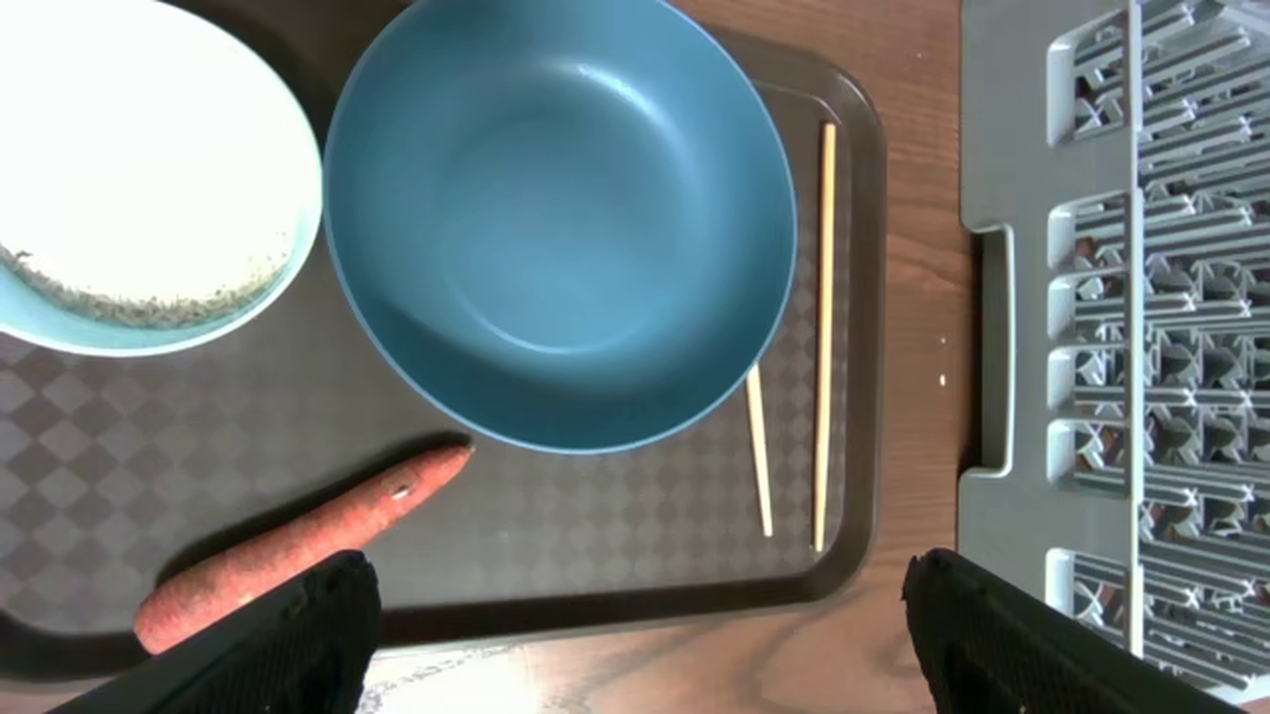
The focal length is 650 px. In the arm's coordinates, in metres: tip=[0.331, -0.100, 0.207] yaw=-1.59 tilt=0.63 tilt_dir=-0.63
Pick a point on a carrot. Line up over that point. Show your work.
Carrot: at (245, 572)
Where the gripper would land: (459, 457)
Offset right in the picture ≈ -0.078 m
Offset up in the picture ≈ -0.039 m
Picture right, in the arm's axes = (cos(yaw), sin(yaw)) = (cos(-1.59), sin(-1.59)) = (-0.019, -1.000)
Picture up, in the arm's axes = (-sin(yaw), cos(yaw)) = (1.000, -0.019)
Move = offset right × picture right + offset up × picture up = -0.078 × (-0.019, -1.000) + (-0.039) × (1.000, -0.019) = (-0.038, 0.079) m
Goal = tip + move = (0.331, -0.100) + (-0.038, 0.079) = (0.293, -0.021) m
Distance to move = √((-0.038)² + 0.079²) = 0.088 m
Lined up already (within 0.02 m)? 0.088 ≥ 0.02, so no
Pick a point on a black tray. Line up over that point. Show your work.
Black tray: at (173, 449)
Where the gripper would land: (459, 457)
Offset right in the picture ≈ -0.108 m
Offset up in the picture ≈ 0.005 m
Picture right, in the arm's axes = (cos(yaw), sin(yaw)) = (cos(-1.59), sin(-1.59)) = (-0.019, -1.000)
Picture up, in the arm's axes = (-sin(yaw), cos(yaw)) = (1.000, -0.019)
Move = offset right × picture right + offset up × picture up = -0.108 × (-0.019, -1.000) + 0.005 × (1.000, -0.019) = (0.007, 0.108) m
Goal = tip + move = (0.331, -0.100) + (0.007, 0.108) = (0.338, 0.008) m
Distance to move = √(0.007² + 0.108²) = 0.108 m
Lined up already (within 0.02 m)? 0.108 ≥ 0.02, so no
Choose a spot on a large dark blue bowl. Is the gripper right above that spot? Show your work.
Large dark blue bowl: at (562, 215)
Where the gripper would land: (459, 457)
Offset right in the picture ≈ 0.047 m
Offset up in the picture ≈ 0.113 m
Picture right, in the arm's axes = (cos(yaw), sin(yaw)) = (cos(-1.59), sin(-1.59)) = (-0.019, -1.000)
Picture up, in the arm's axes = (-sin(yaw), cos(yaw)) = (1.000, -0.019)
Move = offset right × picture right + offset up × picture up = 0.047 × (-0.019, -1.000) + 0.113 × (1.000, -0.019) = (0.112, -0.049) m
Goal = tip + move = (0.331, -0.100) + (0.112, -0.049) = (0.443, -0.149) m
Distance to move = √(0.112² + (-0.049)²) = 0.122 m
Lined up (within 0.02 m)? 0.122 ≥ 0.02, so no
